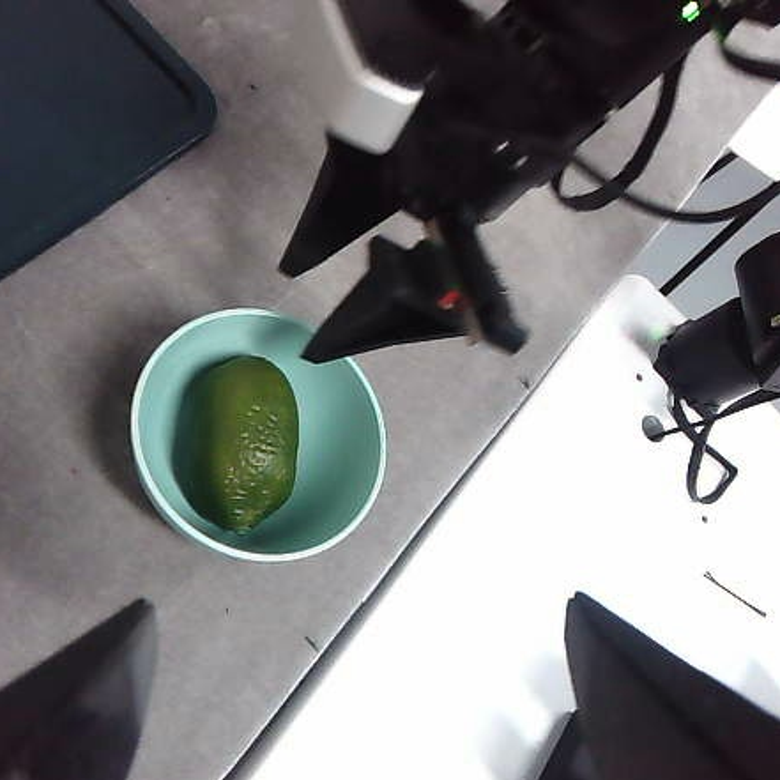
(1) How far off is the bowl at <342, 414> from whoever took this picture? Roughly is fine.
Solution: 16 inches
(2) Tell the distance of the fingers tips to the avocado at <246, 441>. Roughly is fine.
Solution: 10 inches
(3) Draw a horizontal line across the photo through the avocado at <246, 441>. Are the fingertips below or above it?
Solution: below
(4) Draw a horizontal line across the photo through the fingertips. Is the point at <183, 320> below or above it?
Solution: above
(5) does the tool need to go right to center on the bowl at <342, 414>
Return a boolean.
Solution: false
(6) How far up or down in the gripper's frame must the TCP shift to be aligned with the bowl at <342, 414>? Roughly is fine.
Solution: down by 3 inches
